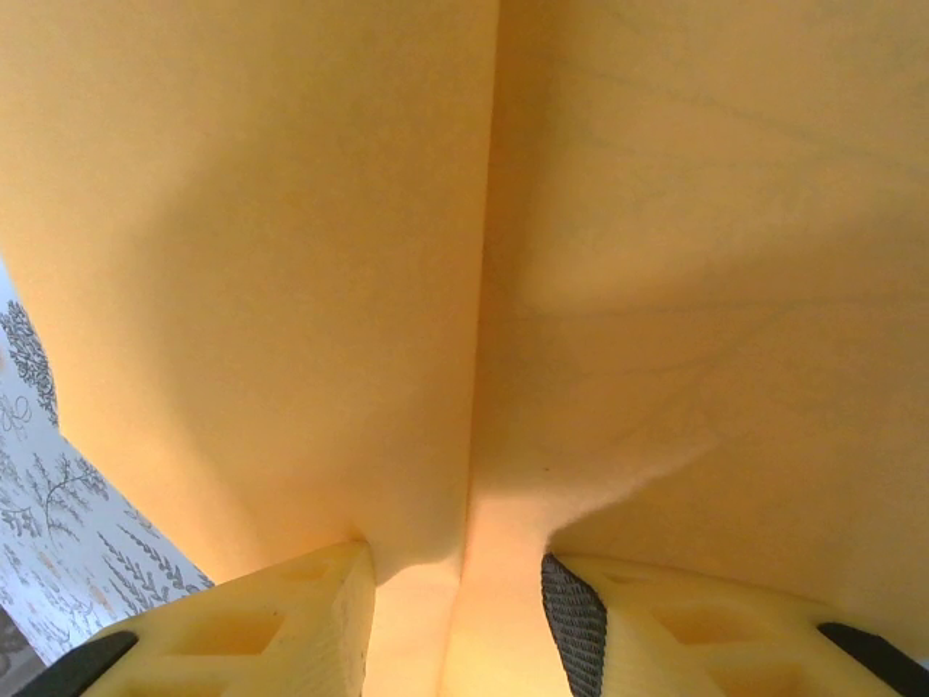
The paper at (292, 262): how far above or below the gripper axis, as the wrist camera sees it?
Up by 1.9 inches.
Compute the depth of the paper at (292, 262) in camera coordinates.
3.1 inches.
How big is the sideways gap from the hand to the paper at (292, 262), and which way?
Left by 1.0 inches.
